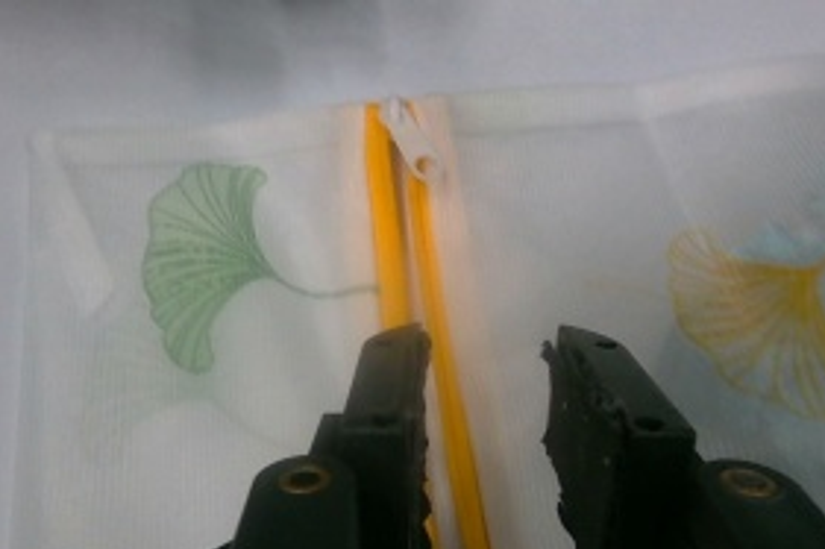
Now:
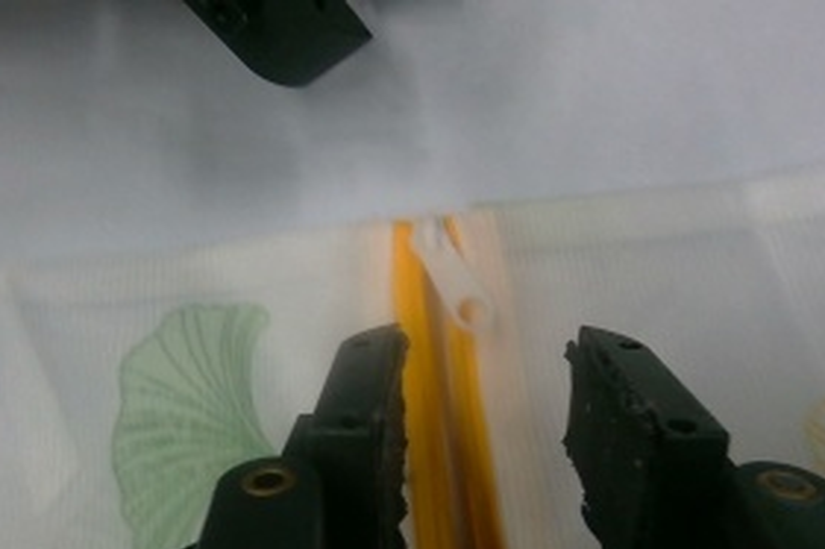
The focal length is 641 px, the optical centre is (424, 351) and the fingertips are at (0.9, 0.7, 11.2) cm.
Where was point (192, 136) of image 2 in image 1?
[195, 32]
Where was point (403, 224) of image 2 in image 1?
[373, 104]
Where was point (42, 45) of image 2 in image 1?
out of view
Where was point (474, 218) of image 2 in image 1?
[428, 103]
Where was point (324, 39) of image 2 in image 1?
out of view
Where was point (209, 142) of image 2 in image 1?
[210, 37]
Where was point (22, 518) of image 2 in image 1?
[68, 318]
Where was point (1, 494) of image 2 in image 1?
[51, 307]
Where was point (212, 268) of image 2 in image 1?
[219, 138]
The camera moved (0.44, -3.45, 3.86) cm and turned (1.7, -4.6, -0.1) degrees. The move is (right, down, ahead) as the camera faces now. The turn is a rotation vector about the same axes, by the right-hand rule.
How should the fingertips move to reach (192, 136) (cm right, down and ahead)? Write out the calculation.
Match in image 1: (195, 32)
Lens distortion: small
Corrected for the turn = (195, 32) rotated by (-1.7, 4.6, 0.1) degrees = (255, 63)
Disparity in y = 63 - 136 = -73 px
Pixels from centre = 63 - 351 = -288 px
Depth = (focal length * move down - pixels from centre * move ahead) / disparity = (641 * (-3.45) - (-288) * 3.86) / (-73) = (-2211.45 - (-1111.68)) / (-73) = -1099.77 / (-73) = 15.1 cm
Right of the camera = (x - centre x) * depth / focal length = (192 - 424) * 15.1 / 641 = -5.5 cm
Down from the camera = (y - centre y) * depth / focal length = (136 - 351) * 15.1 / 641 = -5.1 cm
Offset = (right, down, depth) - fingertips = (-5.5, -5.1, 15.1) - (0.9, 0.7, 11.2) = (-6.4, -5.8, 3.9) cm
Between the fingers? no
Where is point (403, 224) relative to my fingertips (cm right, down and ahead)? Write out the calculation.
Match in image 1: (373, 104)
Lens distortion: small
Corrected for the turn = (373, 104) rotated by (-1.7, 4.6, 0.1) degrees = (425, 126)
Disparity in y = 126 - 224 = -98 px
Pixels from centre = 126 - 351 = -225 px
Depth = (focal length * move down - pixels from centre * move ahead) / disparity = (641 * (-3.45) - (-225) * 3.86) / (-98) = (-2211.45 - (-868.5)) / (-98) = -1342.95 / (-98) = 13.7 cm
Right of the camera = (x - centre x) * depth / focal length = (403 - 424) * 13.7 / 641 = -0.4 cm
Down from the camera = (y - centre y) * depth / focal length = (224 - 351) * 13.7 / 641 = -2.7 cm
Offset = (right, down, depth) - fingertips = (-0.4, -2.7, 13.7) - (0.9, 0.7, 11.2) = (-1.3, -3.4, 2.5) cm
Between the fingers? no
